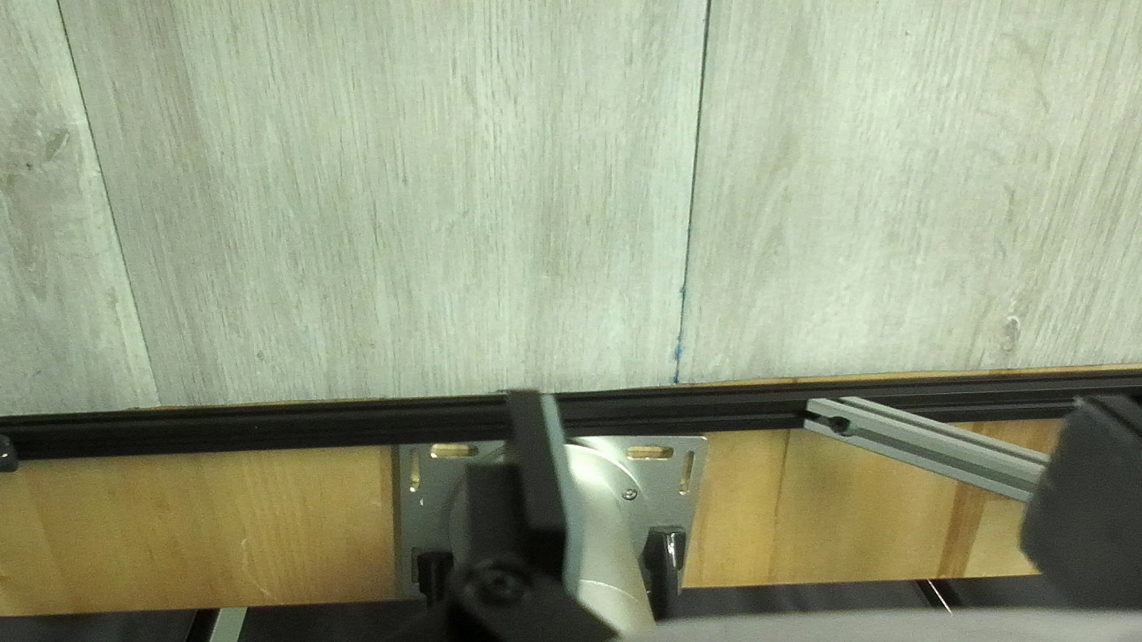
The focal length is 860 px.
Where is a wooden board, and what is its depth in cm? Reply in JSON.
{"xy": [396, 168], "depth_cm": 44.5}
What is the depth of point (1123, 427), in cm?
13.1
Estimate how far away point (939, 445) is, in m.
0.446
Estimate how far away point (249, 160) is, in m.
0.444
